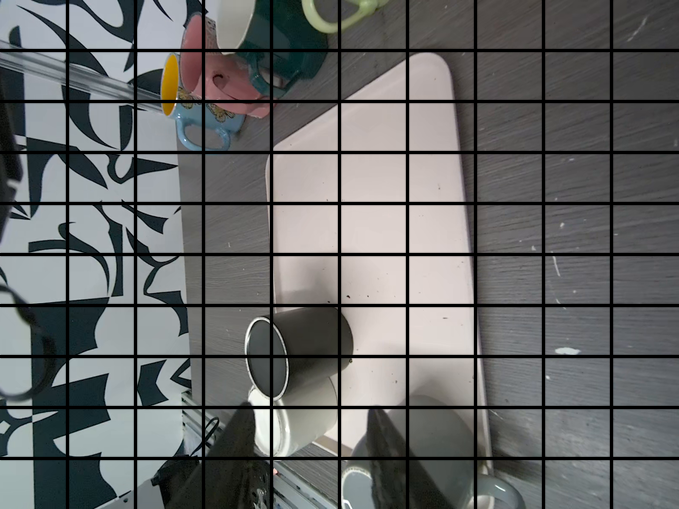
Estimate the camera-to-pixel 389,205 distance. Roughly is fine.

300 mm

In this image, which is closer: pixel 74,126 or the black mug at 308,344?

the black mug at 308,344

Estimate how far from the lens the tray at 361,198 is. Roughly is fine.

323 mm

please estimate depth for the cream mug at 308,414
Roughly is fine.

322 mm

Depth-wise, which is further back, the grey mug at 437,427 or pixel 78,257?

pixel 78,257

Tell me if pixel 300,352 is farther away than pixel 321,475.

no

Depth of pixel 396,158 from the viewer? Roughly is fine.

294 mm

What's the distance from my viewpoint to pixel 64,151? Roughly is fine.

580 mm

